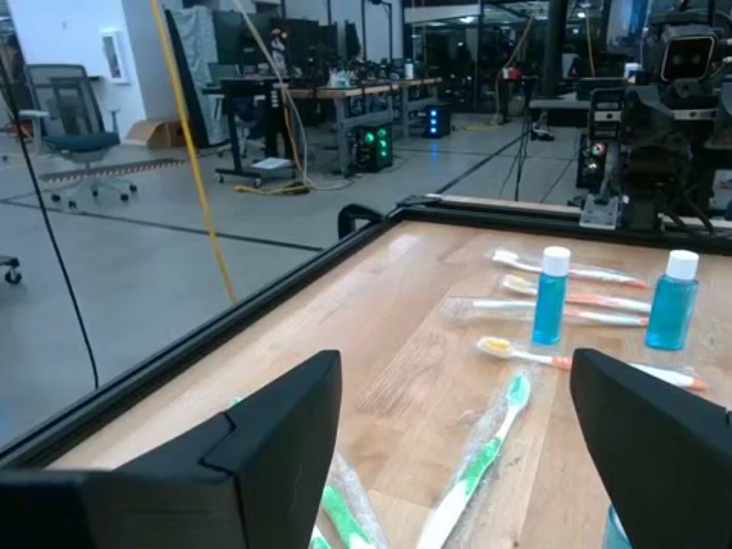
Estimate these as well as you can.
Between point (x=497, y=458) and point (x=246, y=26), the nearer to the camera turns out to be point (x=497, y=458).
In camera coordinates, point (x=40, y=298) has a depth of 257.1cm.
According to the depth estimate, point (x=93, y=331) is 220.9cm from the camera.
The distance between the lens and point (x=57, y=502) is 3.7cm.
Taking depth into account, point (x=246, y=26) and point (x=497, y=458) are 422.7cm apart.
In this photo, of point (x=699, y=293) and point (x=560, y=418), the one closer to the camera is point (x=560, y=418).
